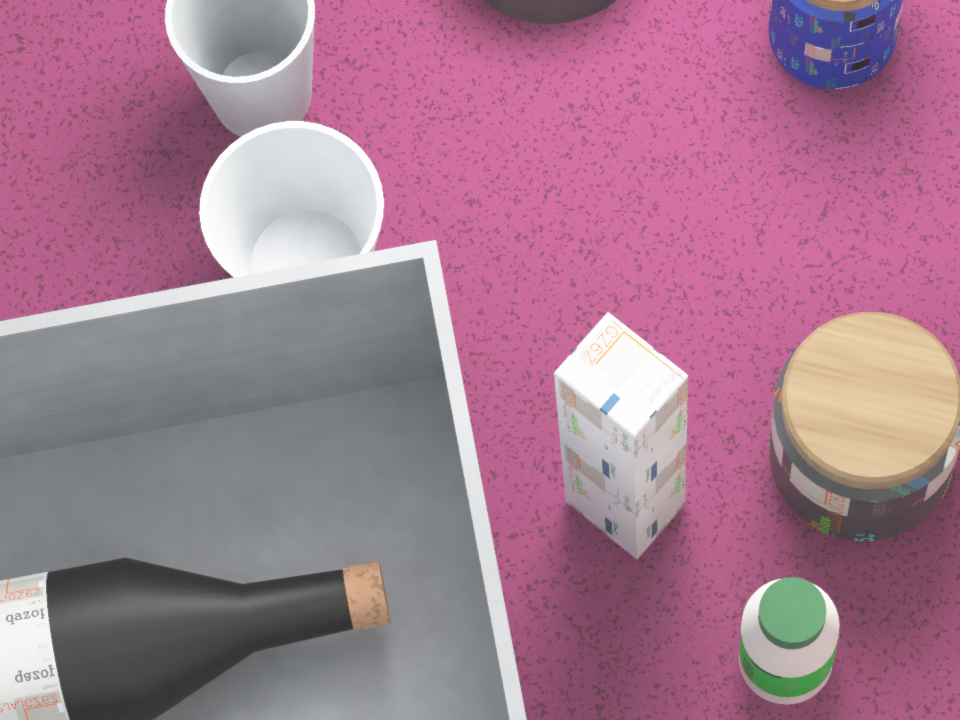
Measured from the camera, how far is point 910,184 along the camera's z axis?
1738mm

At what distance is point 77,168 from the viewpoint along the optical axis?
1762 mm

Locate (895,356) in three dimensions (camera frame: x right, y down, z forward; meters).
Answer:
(0.189, -0.002, 1.611)

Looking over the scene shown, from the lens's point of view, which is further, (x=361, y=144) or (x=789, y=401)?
(x=361, y=144)

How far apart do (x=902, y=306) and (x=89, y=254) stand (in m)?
0.399

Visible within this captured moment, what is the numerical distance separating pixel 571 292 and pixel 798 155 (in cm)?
13.2

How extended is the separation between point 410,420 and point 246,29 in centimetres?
21.3

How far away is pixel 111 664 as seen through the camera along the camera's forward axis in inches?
63.16

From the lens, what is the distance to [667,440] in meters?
1.558

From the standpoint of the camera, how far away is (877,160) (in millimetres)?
1742

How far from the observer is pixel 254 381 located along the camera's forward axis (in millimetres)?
1673

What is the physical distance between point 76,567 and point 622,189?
1.084 ft

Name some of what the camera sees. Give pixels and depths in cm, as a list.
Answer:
- bottle (788,640): 157.5 cm

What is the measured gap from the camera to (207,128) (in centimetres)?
176.5

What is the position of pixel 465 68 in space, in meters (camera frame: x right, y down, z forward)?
(-0.007, -0.145, 1.768)

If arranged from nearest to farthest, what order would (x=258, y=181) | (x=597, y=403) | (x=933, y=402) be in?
(x=597, y=403), (x=933, y=402), (x=258, y=181)

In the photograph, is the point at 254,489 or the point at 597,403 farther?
the point at 254,489

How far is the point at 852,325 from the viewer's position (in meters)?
1.617
